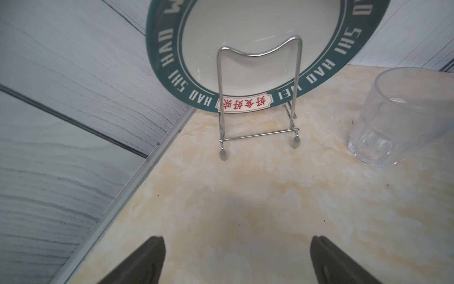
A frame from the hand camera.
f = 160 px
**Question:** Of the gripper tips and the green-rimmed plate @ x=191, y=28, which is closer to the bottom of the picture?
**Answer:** the gripper tips

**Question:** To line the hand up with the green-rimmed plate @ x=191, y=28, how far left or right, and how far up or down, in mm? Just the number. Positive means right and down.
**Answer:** [-31, -111]

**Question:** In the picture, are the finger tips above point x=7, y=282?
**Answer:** yes

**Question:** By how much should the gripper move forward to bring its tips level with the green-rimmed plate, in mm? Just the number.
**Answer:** 86

